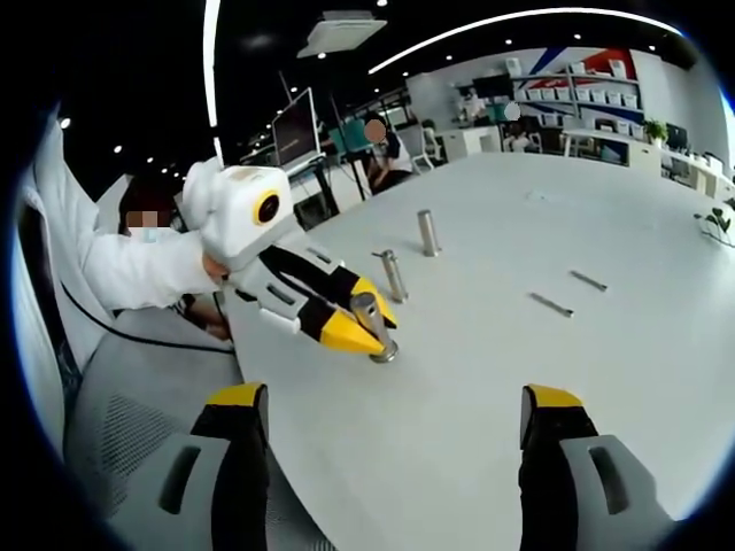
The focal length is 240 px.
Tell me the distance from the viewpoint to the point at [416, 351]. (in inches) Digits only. 8.5
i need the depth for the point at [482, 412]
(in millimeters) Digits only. 148
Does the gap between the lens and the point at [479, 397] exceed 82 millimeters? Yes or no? yes
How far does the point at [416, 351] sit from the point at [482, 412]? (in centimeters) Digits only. 8.5
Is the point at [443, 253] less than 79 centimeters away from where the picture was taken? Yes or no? yes
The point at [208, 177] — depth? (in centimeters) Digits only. 12.5
